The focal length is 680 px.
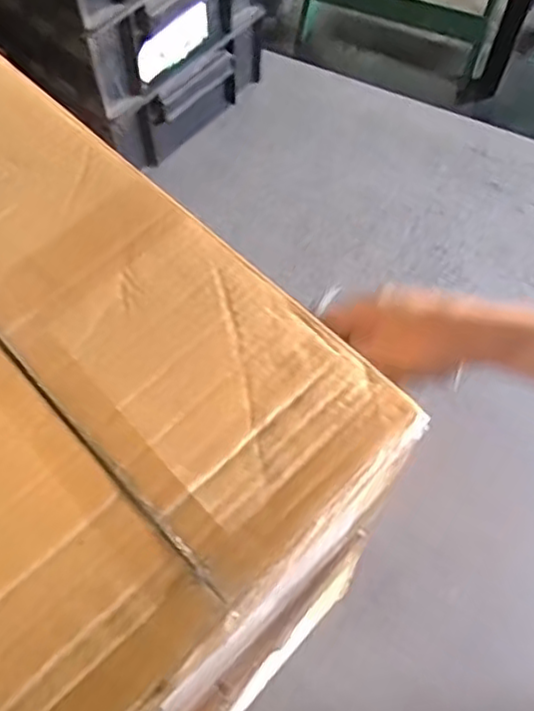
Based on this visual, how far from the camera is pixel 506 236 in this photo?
75.1 cm

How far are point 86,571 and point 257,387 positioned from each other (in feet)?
0.382

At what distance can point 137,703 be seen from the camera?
0.895ft

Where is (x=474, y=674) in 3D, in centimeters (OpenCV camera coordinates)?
(15.7, 24.5, 56.2)

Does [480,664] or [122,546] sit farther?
[480,664]

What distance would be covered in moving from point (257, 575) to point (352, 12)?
196.5cm

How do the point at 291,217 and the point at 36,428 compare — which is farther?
the point at 291,217

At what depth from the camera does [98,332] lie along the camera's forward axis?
1.173 ft

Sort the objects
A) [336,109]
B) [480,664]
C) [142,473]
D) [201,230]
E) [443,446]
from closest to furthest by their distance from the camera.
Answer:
[142,473]
[201,230]
[480,664]
[443,446]
[336,109]

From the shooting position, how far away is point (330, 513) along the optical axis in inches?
12.24

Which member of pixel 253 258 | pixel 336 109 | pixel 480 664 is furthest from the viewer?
pixel 336 109

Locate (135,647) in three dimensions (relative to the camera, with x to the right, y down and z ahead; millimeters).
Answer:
(-55, 121, 285)

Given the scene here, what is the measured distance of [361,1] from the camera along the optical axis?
75.04 inches

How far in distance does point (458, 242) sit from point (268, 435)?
0.489 metres

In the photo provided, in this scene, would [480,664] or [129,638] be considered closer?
[129,638]

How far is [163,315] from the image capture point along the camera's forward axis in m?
0.361

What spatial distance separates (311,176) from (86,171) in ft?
1.424

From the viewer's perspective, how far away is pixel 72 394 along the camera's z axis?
0.341m

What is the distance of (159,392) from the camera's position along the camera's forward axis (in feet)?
1.117

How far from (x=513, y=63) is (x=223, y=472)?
6.691 ft

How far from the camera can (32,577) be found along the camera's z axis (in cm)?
30.1

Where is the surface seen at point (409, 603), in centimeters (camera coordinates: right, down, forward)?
(11.3, 20.0, 58.0)

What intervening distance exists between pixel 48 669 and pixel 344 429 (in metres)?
0.165
